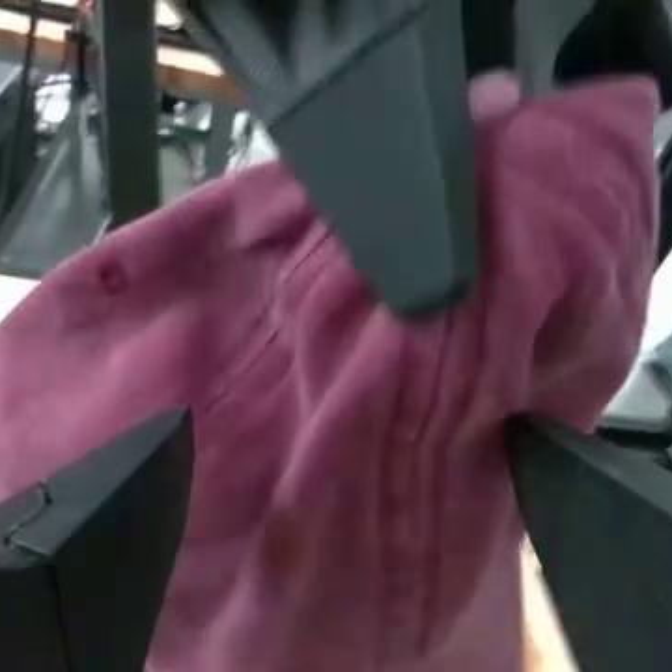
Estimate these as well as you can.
Question: Give the depth of the cloth located at column 346, row 570 relative to the camera.
Answer: approximately 10.6cm

Question: camera image wise should i go up or down to be aiming at the cloth located at column 346, row 570
Answer: down

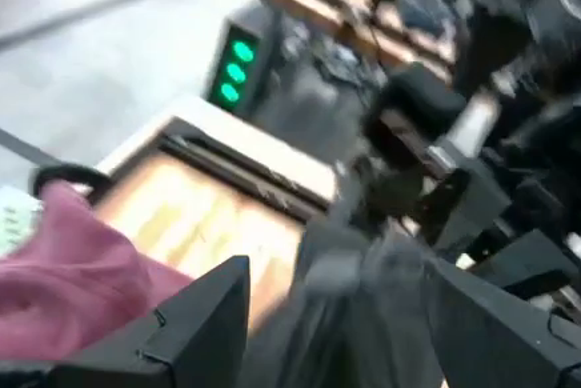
Question: Give the depth of the cloth located at column 36, row 303 relative to the camera.
Answer: approximately 28.1cm

Question: camera image wise should i go up or down to be aiming at the cloth located at column 36, row 303
Answer: down

